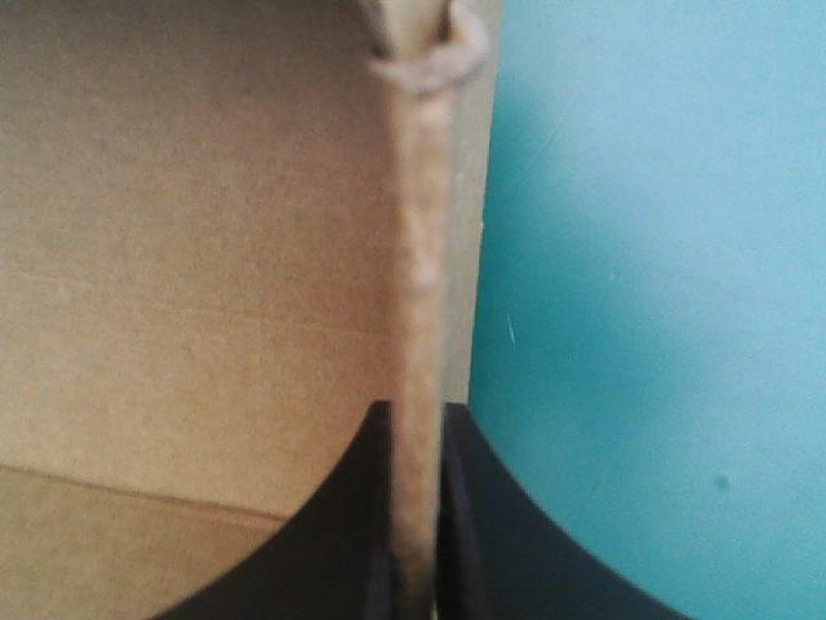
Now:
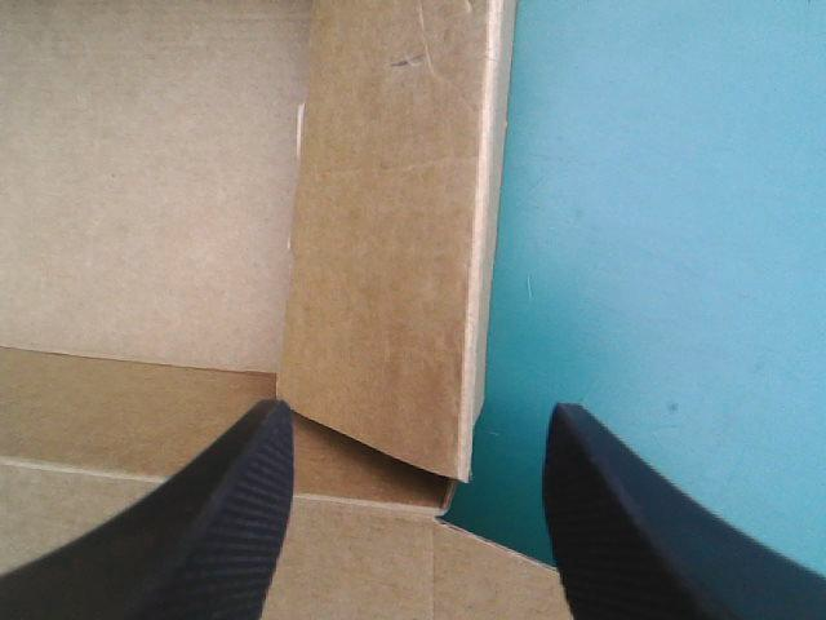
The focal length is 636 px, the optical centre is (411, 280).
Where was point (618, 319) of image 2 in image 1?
[635, 367]
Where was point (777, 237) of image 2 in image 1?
out of view
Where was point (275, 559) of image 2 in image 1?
on the gripper
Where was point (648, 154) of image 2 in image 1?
[652, 139]
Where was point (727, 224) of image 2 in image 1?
[774, 223]
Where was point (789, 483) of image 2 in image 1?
out of view
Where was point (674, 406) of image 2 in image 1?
[722, 479]
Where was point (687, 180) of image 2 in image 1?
[710, 168]
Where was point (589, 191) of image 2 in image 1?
[576, 200]
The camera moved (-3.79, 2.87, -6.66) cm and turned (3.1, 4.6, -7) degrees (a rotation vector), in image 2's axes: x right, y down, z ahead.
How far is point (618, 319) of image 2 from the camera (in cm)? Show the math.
Match in image 1: (635, 367)
Lens distortion: small
Corrected for the turn = (635, 367) rotated by (-3.1, -4.6, 7) degrees = (567, 423)
Disparity in y = 423 - 319 = 104 px
Pixels from centre = 423 - 280 = 143 px
Depth = (focal length * move down - pixels from centre * move ahead) / disparity = (636 * 2.87 - 143 * (-6.66)) / 104 = (1825.32 - (-952.38)) / 104 = 2777.7 / 104 = 26.7 cm
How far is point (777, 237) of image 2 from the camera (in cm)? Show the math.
Match in image 1: out of view, so can't triangulate
Depth ~ 25.8 cm
